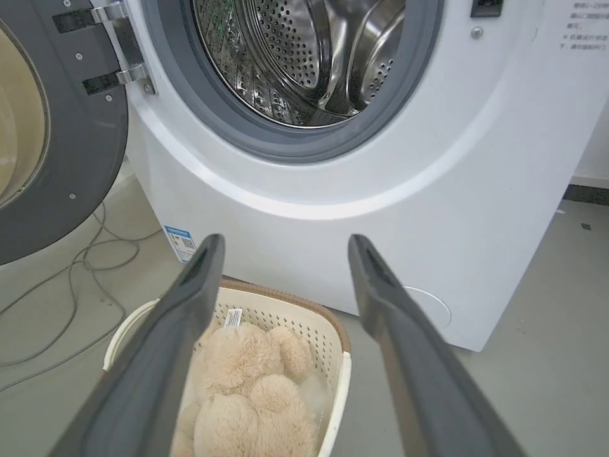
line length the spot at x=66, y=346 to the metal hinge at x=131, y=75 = 541 mm
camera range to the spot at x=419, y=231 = 387 mm
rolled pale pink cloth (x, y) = not visible
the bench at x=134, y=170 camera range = no bench visible
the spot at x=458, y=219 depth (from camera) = 357 mm
